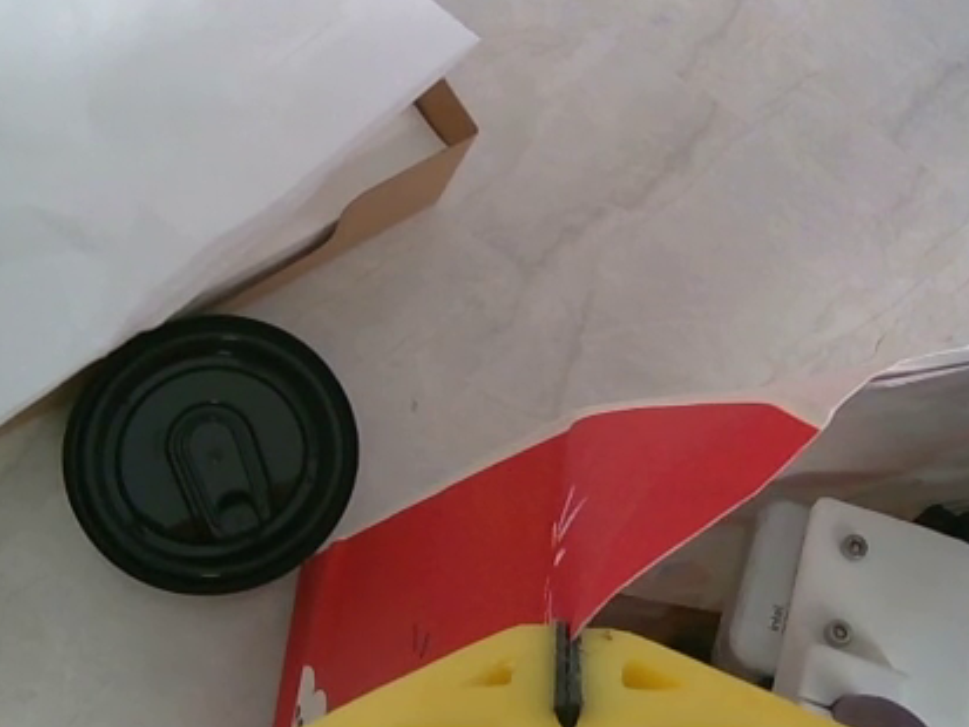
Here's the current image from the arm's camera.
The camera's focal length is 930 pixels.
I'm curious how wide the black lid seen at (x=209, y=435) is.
3.6 in
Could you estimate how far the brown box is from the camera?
14.1 in
